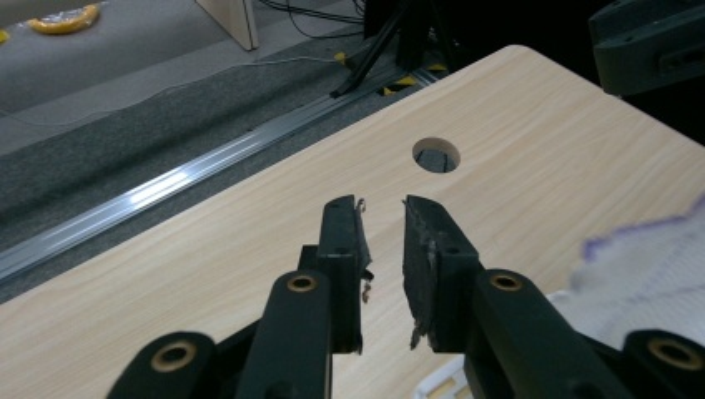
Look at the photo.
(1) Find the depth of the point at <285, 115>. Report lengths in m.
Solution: Roughly 1.276 m.
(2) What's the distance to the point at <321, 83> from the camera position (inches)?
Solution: Depth: 55.2 in.
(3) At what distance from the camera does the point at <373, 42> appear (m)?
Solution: The camera is 1.295 m from the point at <373, 42>.
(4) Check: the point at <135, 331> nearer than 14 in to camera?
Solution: yes
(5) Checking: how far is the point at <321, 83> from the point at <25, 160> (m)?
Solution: That's roughly 0.995 m.
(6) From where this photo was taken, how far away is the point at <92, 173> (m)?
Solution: The camera is 1.096 m from the point at <92, 173>.
